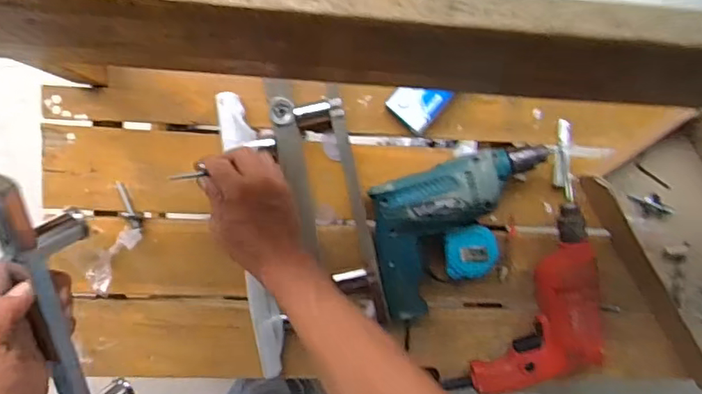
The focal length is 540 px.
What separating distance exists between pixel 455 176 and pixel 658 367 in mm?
450

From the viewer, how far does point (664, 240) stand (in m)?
0.697

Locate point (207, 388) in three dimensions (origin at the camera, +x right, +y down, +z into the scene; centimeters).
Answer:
(-30.4, 41.1, 113.1)

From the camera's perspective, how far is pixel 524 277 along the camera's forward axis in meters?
0.686

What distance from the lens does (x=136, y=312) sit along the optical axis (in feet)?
2.127

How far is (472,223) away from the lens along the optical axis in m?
0.670

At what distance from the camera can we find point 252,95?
0.627 meters

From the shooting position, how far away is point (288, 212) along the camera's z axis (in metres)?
0.537

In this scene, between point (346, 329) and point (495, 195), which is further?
point (495, 195)

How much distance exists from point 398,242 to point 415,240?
2.0 cm

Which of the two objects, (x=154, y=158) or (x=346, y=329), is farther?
(x=154, y=158)

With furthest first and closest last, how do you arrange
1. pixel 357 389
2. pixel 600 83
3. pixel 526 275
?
pixel 526 275
pixel 600 83
pixel 357 389

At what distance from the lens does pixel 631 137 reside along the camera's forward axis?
655 millimetres

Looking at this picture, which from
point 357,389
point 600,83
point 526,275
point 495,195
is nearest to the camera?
point 357,389

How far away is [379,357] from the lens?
1.438ft

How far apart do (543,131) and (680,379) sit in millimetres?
417

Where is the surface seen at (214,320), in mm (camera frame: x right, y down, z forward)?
(-167, 154, 657)

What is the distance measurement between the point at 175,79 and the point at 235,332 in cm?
30.7

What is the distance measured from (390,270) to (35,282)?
36.7cm

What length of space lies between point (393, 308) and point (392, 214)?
115 millimetres

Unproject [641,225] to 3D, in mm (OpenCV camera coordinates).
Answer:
(378, 39, 696)

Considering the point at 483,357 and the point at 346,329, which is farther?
the point at 483,357

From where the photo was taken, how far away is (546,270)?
2.135 feet
